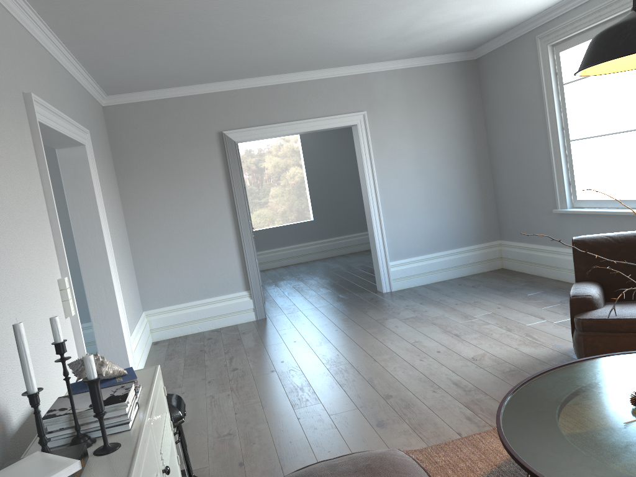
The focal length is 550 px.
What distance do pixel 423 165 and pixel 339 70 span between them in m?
1.54

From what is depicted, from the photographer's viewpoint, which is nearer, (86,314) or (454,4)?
(454,4)

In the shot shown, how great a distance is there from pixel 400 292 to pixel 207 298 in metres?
2.29

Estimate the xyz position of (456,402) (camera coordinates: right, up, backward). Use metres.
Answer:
(0.84, -1.02, -3.36)

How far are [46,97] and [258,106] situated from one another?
119 inches

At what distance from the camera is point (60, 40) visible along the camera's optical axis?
3886 mm

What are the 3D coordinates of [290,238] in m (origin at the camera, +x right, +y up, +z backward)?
(-0.52, -0.07, -10.58)

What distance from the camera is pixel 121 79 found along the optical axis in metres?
5.28

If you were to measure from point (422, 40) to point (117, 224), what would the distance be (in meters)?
3.65

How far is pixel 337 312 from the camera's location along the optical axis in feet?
20.1

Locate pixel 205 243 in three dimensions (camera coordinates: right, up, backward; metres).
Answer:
(-1.29, -0.09, -6.28)

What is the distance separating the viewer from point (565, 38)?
5255mm

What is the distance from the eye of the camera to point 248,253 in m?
6.37

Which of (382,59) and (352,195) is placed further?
(352,195)

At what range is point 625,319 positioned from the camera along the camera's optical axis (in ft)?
9.97

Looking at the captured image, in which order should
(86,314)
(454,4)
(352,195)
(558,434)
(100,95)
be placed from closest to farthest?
(558,434), (454,4), (100,95), (86,314), (352,195)

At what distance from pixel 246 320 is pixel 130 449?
4.75 metres

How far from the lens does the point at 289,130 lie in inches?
252

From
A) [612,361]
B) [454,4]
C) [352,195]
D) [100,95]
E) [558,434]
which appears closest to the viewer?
[558,434]

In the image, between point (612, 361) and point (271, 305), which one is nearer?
point (612, 361)

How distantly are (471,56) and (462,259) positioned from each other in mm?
2511

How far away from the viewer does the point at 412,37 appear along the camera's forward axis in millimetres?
5547

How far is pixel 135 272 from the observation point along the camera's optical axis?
6134 mm
